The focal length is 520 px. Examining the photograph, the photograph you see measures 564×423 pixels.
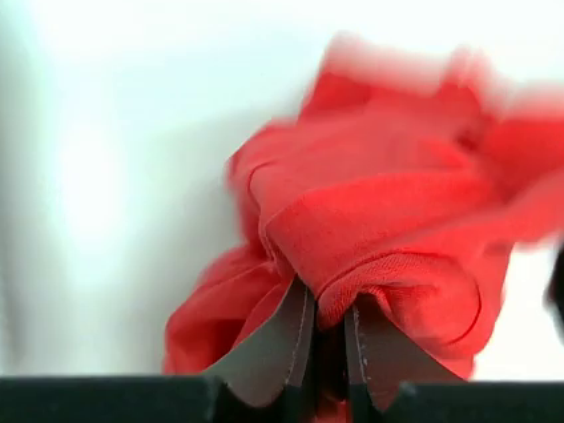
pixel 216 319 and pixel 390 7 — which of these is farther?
pixel 390 7

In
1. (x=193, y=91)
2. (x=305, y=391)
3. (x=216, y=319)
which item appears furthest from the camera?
(x=193, y=91)

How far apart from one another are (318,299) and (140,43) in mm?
350

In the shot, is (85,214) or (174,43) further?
(174,43)

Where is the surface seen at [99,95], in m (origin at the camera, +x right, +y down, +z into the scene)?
(-0.134, -0.086, 0.402)

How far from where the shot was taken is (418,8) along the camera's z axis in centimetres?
42.2

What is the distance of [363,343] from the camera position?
0.298ft

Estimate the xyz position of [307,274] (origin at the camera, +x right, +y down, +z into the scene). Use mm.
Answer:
(6, 15, 126)

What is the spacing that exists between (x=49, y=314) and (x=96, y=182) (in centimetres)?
9.5

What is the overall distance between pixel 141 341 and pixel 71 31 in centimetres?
23.9

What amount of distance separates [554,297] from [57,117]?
38.7cm

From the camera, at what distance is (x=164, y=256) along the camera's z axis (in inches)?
14.70

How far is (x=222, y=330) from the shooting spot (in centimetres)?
16.4

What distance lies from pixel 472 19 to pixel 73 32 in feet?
1.03

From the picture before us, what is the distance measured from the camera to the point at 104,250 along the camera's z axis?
374mm

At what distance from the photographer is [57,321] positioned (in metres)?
0.36

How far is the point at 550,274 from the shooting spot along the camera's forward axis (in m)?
0.37

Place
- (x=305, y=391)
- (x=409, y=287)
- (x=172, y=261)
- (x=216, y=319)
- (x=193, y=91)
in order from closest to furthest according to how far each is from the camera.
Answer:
1. (x=305, y=391)
2. (x=409, y=287)
3. (x=216, y=319)
4. (x=172, y=261)
5. (x=193, y=91)

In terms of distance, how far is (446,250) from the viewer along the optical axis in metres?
0.14

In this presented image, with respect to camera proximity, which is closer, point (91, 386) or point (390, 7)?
point (91, 386)

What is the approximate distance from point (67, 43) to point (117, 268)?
17.7 centimetres

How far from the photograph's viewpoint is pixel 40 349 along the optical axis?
358mm

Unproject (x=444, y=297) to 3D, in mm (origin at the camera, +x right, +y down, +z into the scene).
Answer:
(42, 22, 132)
